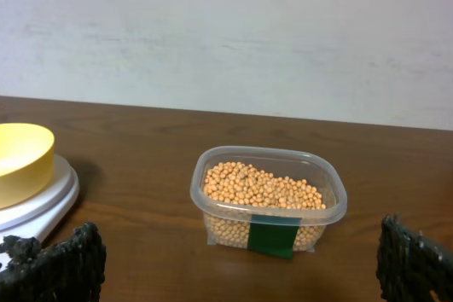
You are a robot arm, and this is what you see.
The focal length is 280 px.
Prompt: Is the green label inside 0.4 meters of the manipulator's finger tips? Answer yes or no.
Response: yes

